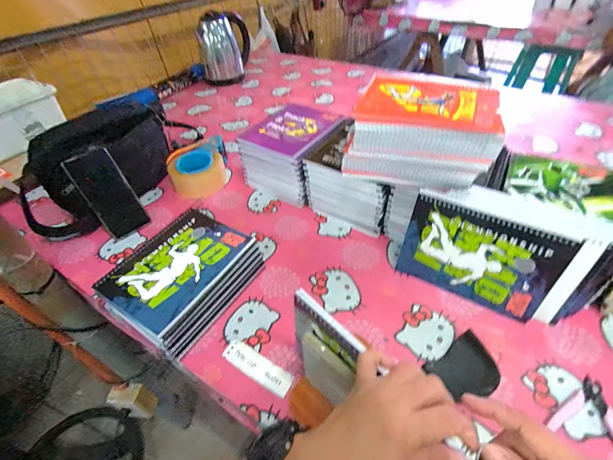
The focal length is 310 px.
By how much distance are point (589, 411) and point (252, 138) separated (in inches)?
26.74

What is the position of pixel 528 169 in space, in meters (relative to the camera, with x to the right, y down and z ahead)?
(0.377, -0.102, 0.528)

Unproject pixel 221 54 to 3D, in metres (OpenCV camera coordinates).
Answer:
(-0.316, -0.654, 1.159)

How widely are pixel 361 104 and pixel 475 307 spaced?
0.355 meters

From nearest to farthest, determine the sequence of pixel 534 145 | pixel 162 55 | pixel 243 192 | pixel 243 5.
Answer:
1. pixel 243 192
2. pixel 534 145
3. pixel 162 55
4. pixel 243 5

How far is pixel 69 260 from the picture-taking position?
0.570 meters

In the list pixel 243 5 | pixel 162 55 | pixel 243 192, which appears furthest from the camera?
pixel 243 5

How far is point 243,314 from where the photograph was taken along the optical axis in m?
0.485

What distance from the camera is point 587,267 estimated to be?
1.287 ft

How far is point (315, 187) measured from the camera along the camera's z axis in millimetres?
608

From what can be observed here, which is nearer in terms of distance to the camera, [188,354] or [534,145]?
[188,354]

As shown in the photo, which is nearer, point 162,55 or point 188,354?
point 188,354

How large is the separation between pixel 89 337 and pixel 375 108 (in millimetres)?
718

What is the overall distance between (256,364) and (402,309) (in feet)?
0.762

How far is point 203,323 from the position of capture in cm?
45.6

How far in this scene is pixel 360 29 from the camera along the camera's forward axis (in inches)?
91.59

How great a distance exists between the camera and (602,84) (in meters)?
1.363

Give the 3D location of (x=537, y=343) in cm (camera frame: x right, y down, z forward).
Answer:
(32.3, 15.9, 43.4)

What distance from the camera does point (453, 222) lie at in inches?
17.53

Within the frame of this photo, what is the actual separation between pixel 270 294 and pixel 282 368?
0.123m

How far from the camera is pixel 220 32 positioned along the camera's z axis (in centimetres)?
111.2

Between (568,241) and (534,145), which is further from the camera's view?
(534,145)

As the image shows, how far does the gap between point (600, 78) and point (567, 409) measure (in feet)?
5.478
